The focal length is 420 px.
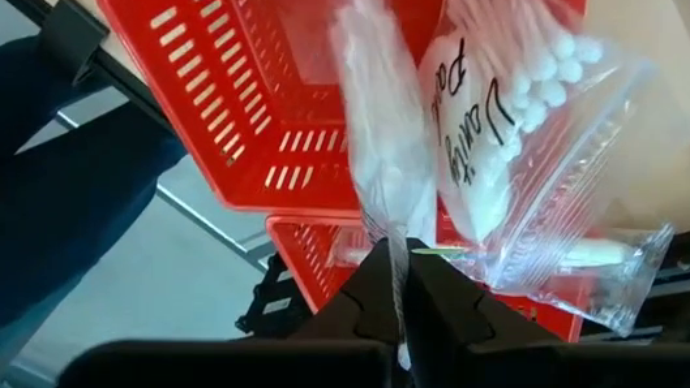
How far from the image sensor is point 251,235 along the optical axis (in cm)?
176.0

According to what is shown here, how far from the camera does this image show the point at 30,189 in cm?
65.2

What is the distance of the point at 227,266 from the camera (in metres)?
1.960

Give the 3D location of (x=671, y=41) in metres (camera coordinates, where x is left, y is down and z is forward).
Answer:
(-0.126, -0.059, 0.156)

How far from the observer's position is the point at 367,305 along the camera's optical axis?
0.070 metres

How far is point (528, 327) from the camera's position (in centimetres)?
6.2

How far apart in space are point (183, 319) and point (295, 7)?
8.673 ft

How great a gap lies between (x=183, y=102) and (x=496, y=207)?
129mm

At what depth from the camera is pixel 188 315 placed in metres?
2.477

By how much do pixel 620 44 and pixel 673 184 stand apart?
85 mm

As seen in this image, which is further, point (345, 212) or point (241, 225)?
point (241, 225)

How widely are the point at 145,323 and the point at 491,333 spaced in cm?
304.8

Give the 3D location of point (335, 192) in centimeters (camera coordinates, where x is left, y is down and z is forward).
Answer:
(0.4, -0.1, 19.9)

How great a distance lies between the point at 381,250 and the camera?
0.314 feet

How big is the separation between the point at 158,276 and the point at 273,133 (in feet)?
7.334

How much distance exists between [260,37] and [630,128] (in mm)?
176

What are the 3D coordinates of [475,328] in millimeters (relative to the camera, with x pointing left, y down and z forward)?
(-19, 20, 62)

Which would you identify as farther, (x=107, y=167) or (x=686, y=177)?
(x=107, y=167)

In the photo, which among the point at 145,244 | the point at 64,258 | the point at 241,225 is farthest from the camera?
the point at 145,244

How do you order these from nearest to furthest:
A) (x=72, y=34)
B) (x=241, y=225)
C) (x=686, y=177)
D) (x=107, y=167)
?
(x=686, y=177), (x=72, y=34), (x=107, y=167), (x=241, y=225)

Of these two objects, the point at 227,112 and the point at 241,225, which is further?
the point at 241,225

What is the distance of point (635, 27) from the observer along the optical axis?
6.13 inches

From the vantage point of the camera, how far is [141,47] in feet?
0.507
